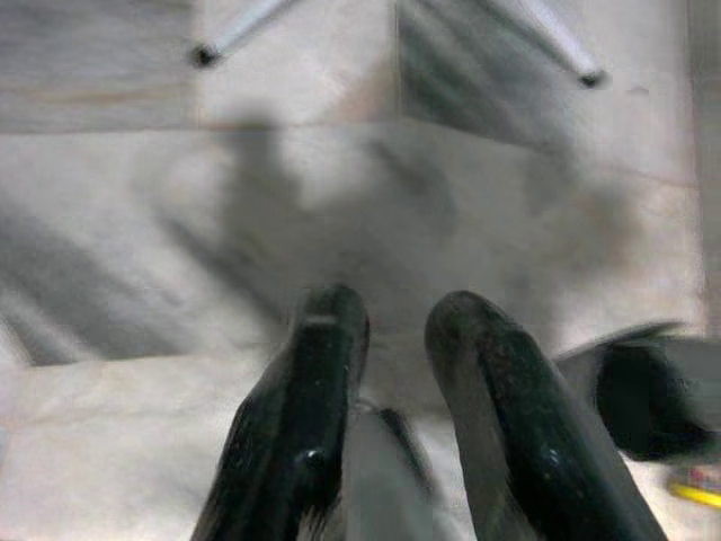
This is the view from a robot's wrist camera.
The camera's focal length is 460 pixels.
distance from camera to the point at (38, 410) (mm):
560
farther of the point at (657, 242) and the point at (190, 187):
point at (657, 242)
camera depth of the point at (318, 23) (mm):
657
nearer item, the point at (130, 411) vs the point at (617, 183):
point at (130, 411)
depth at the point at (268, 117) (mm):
635
